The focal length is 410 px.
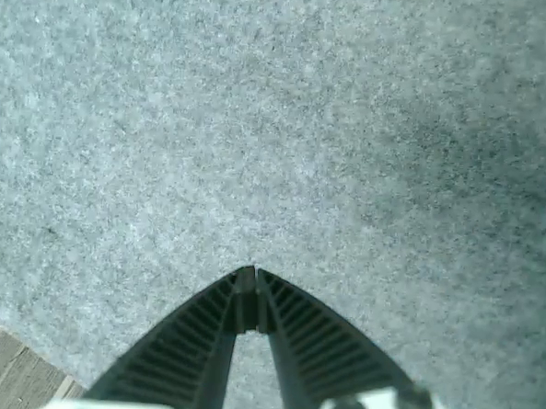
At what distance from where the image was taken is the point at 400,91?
8.98 inches

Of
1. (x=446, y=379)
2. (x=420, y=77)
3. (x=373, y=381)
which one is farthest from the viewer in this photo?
(x=446, y=379)

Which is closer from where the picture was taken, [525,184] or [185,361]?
[185,361]

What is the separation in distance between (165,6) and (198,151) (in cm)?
8.2

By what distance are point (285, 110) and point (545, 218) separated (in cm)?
15.6

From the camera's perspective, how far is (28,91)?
25.2cm

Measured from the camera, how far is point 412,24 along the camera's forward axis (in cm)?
22.2

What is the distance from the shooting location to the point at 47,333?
0.273m

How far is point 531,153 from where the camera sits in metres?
0.225

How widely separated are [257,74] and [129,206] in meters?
0.110

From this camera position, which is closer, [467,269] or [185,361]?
[185,361]

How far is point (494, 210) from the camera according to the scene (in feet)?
0.760

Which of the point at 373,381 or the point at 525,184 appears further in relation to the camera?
the point at 525,184

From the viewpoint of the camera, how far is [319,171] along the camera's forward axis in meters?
0.240

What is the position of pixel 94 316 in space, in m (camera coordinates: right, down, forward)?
(-0.114, 0.072, 0.268)

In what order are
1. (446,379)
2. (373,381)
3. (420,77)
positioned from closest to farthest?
(373,381), (420,77), (446,379)

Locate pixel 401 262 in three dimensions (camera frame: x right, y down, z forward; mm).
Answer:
(75, 34, 242)

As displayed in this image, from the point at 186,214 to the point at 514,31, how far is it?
0.679 feet

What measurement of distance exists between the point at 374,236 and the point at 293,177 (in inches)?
2.30

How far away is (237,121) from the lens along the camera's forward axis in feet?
0.792

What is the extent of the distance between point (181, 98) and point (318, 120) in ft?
0.263

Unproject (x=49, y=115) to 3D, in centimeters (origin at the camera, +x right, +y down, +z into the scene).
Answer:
(-13.4, -5.4, 25.3)

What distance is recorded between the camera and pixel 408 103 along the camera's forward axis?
22.9 centimetres
